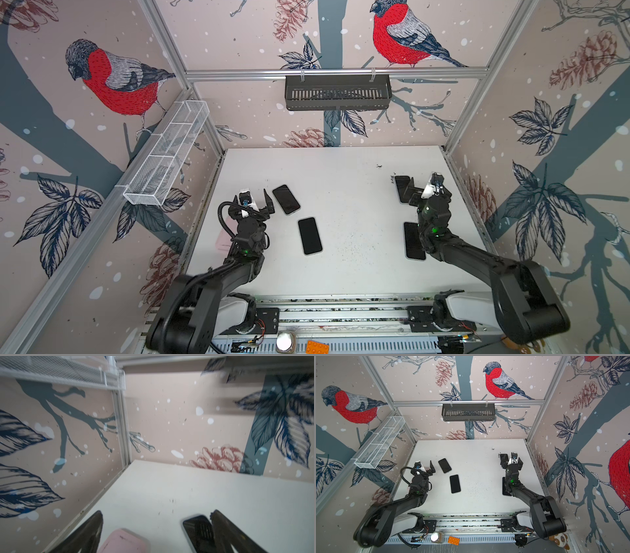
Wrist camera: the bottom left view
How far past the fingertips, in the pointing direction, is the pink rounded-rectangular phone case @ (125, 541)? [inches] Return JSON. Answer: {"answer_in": 2.5}
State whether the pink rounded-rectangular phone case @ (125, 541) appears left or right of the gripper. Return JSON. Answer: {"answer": "left"}
